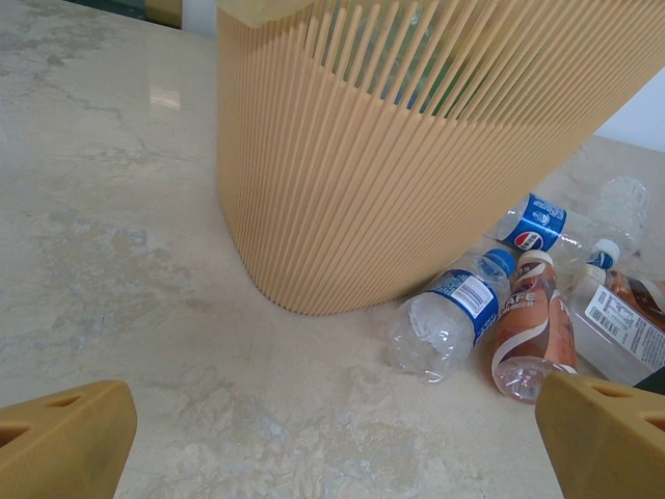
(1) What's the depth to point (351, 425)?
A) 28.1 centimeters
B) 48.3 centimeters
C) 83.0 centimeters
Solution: A
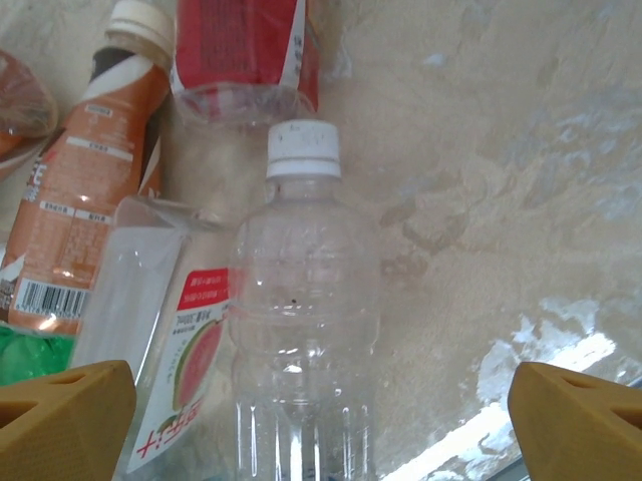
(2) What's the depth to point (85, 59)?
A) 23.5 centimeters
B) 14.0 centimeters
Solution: A
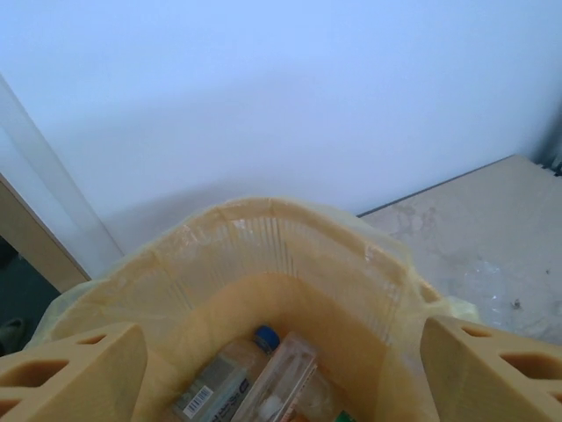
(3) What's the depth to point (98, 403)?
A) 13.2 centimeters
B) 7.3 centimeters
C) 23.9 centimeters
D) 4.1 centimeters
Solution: B
